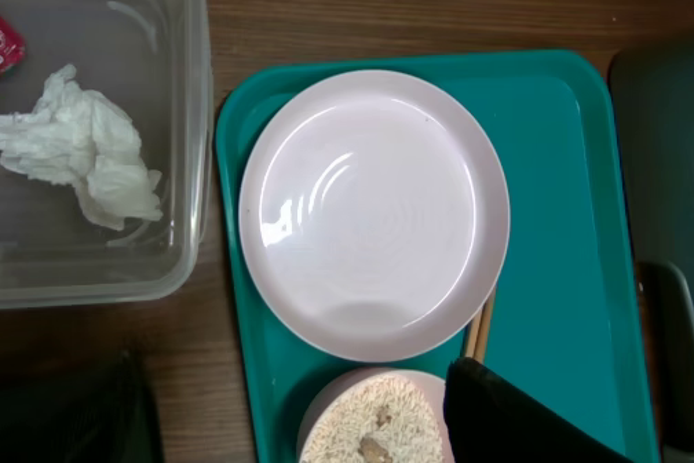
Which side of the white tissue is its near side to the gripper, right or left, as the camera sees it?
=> Right
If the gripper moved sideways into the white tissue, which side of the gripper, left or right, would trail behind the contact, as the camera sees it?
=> Right
